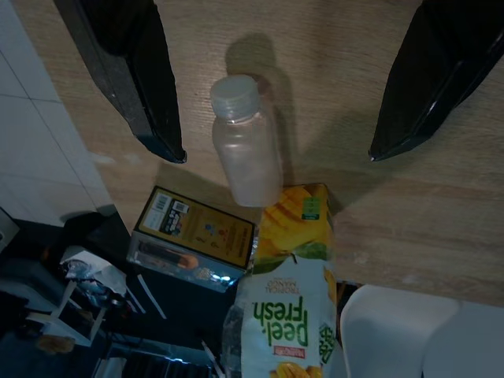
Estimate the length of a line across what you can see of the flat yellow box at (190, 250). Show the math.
Actual size ≈ 10.7 cm
Opposite edges: (180, 278), (208, 205)
Apparent size = √((208 − 180)² + (278 − 205)²) = 78 px
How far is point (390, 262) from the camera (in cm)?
45.7
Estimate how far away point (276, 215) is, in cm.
33.9
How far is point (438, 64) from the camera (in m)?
0.074
